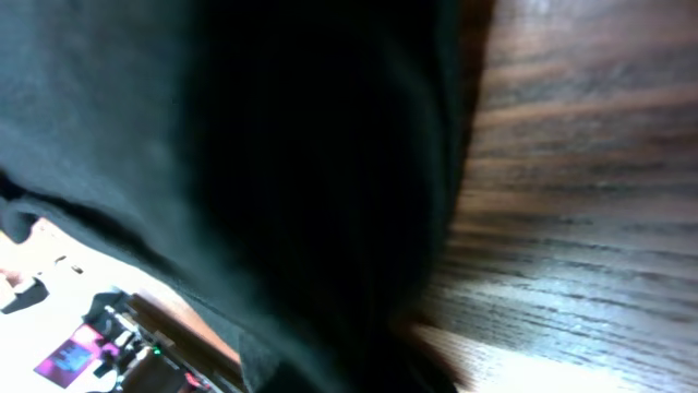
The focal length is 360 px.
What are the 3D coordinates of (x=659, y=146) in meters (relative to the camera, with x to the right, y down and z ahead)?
(0.032, -0.005, 0.036)

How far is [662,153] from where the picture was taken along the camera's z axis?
0.119ft

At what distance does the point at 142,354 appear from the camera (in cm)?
43.4

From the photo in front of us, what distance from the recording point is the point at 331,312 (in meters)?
0.09

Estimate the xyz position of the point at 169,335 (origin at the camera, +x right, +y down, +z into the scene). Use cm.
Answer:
(-22.1, 17.6, 43.9)

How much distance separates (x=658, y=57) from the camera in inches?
1.26

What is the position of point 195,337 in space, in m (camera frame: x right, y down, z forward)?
(-0.182, 0.173, 0.426)

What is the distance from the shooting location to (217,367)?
0.40 metres

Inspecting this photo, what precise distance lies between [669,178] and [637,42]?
0.61 inches

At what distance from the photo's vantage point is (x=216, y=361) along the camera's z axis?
1.330ft

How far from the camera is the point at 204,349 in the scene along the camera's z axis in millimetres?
416

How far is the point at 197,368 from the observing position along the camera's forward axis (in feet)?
1.34

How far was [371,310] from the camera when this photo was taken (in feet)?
0.29
